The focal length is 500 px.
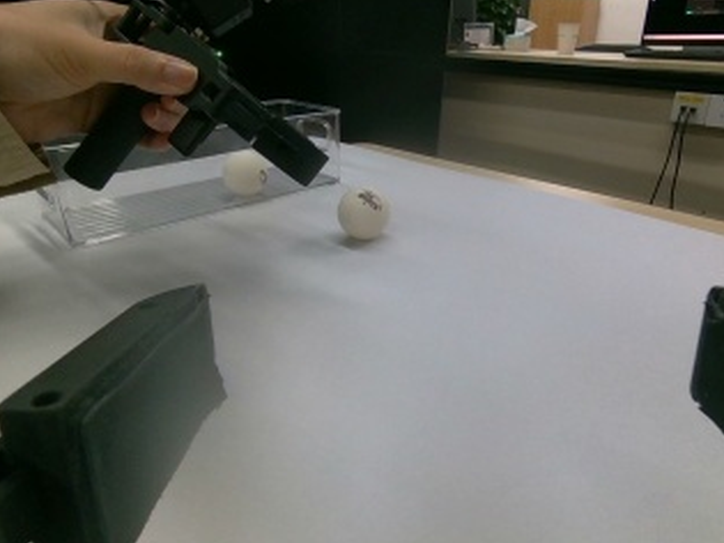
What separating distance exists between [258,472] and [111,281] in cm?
19.9

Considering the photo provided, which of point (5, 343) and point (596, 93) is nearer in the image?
point (5, 343)

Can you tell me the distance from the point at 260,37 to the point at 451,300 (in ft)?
2.796

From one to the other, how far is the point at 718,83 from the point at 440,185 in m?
1.161

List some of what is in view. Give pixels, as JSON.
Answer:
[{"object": "clear tray", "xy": [150, 194]}]

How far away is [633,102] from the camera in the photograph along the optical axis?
1.369 m

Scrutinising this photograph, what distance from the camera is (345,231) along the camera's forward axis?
373 mm

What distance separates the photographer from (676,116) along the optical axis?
1.264m

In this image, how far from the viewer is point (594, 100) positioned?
1.446 m

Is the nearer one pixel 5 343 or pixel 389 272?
pixel 5 343

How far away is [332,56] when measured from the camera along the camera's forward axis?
1082 mm

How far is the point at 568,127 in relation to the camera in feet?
5.015

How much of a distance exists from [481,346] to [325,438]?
9.5 cm

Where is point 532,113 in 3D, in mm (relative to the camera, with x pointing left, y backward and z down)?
(-564, -1607, -522)

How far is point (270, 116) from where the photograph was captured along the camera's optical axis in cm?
27.9

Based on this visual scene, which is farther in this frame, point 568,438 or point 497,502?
point 568,438

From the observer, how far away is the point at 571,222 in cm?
40.4

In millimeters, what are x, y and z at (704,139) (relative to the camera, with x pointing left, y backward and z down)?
(-926, -1265, -358)
